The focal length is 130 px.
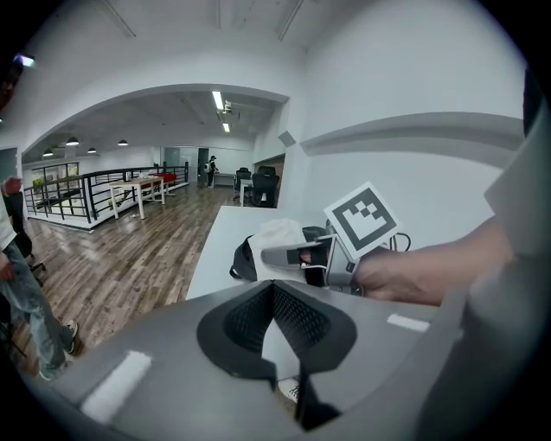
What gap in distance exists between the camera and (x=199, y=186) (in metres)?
5.14

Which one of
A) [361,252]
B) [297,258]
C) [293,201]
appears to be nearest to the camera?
[361,252]

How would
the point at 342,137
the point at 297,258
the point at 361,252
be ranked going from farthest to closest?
the point at 342,137 > the point at 297,258 > the point at 361,252

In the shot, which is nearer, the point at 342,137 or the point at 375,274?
the point at 375,274

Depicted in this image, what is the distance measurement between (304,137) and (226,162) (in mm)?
4799

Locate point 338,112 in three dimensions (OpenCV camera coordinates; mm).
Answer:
(532, -893, 841)

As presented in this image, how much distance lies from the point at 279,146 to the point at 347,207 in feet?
9.13

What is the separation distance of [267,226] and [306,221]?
668 millimetres

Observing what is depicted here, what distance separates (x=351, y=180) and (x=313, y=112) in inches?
36.15

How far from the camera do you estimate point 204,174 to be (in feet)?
16.93

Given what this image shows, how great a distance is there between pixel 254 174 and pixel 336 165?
1.53m

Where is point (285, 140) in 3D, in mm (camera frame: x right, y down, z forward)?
(144, -1170, 1726)

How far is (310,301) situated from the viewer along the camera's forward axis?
0.243ft

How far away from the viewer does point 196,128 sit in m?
4.19

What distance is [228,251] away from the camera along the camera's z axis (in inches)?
17.13

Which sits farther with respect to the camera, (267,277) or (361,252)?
(267,277)

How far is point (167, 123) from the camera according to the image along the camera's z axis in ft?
11.29

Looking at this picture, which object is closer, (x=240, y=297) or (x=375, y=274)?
(x=240, y=297)

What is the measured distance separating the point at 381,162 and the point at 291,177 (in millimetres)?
1128

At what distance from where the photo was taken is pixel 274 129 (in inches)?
112.76

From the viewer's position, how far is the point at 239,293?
8.4 cm

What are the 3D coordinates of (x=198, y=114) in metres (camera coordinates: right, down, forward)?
(-2.893, -4.033, 3.656)

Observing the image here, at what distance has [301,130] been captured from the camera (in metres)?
1.47
